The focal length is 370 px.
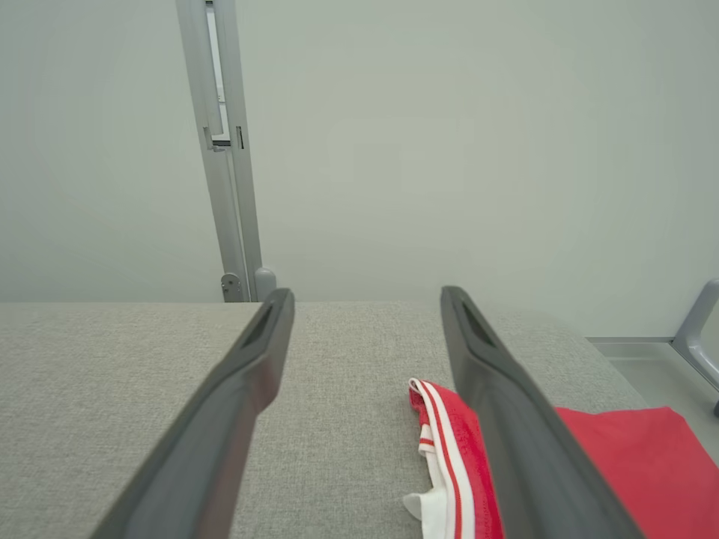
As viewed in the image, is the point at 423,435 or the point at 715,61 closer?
the point at 423,435

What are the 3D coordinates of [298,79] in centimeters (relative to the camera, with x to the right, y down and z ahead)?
(-9.2, -28.9, 55.8)

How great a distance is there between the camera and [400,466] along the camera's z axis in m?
0.243

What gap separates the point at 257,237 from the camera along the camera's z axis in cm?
68.1

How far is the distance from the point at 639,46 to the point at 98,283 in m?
1.011

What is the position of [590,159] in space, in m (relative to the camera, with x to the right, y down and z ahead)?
(0.399, -0.190, 0.639)

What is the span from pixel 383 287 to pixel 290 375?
1.491 feet

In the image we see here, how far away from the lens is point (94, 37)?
50.3 cm

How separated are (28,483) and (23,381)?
105 mm

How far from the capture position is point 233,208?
0.645 metres

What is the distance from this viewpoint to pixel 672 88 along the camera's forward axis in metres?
0.586

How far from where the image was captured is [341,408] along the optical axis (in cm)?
28.0

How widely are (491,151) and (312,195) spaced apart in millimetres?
313

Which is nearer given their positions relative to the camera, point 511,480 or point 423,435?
point 511,480

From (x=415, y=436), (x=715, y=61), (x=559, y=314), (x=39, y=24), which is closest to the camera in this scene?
(x=415, y=436)

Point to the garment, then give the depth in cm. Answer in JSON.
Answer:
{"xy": [637, 465], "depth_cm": 22.6}

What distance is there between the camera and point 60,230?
2.084ft

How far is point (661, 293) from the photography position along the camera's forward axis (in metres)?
0.788

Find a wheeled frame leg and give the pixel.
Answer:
[705, 358]
